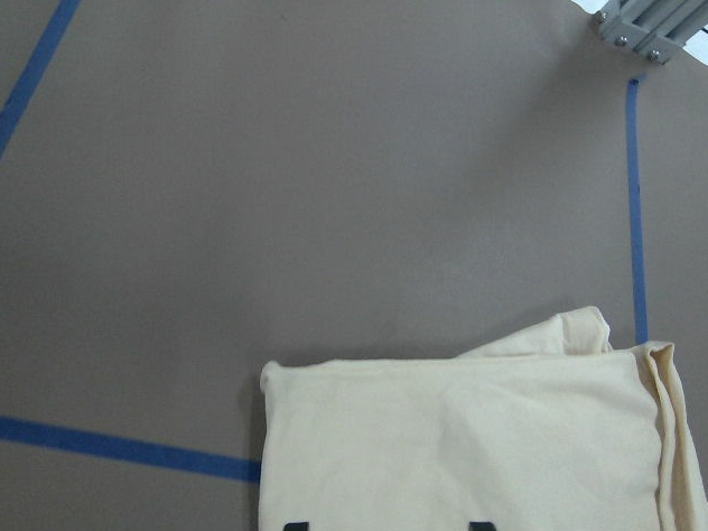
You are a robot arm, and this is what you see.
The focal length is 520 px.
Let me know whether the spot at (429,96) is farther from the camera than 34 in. no
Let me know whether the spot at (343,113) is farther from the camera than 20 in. no
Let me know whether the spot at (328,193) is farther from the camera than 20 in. no
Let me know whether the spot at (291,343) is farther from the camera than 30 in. no
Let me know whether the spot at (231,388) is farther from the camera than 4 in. yes
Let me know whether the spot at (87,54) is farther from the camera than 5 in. yes
